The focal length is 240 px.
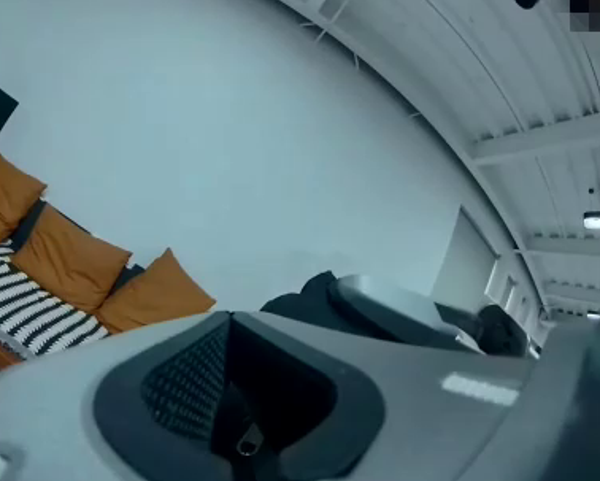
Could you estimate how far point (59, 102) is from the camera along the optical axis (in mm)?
823

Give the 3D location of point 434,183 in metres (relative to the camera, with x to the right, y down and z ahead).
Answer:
(1.280, -0.490, 2.204)

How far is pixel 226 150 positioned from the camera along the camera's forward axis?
1.35 m

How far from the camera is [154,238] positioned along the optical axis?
121.4cm

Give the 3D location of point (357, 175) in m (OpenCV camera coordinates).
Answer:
(0.446, -0.474, 1.797)

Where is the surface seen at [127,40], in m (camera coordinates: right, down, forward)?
(-1.061, -1.313, 0.953)

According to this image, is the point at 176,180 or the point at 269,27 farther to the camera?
the point at 269,27

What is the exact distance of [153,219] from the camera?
1199mm

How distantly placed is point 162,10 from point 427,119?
2323mm

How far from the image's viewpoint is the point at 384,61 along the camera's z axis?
162.4 cm

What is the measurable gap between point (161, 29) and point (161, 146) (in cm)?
89.4

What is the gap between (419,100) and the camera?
1.82 metres

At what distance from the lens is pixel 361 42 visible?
1503 millimetres

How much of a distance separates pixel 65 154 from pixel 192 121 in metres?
0.83

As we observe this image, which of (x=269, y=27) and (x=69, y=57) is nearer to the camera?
(x=69, y=57)

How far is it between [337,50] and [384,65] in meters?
0.41

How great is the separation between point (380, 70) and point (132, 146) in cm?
192.0

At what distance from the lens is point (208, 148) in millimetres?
1299

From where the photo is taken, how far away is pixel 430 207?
2.20 meters

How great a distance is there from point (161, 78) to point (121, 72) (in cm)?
27.6

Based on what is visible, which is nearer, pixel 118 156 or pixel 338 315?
pixel 338 315
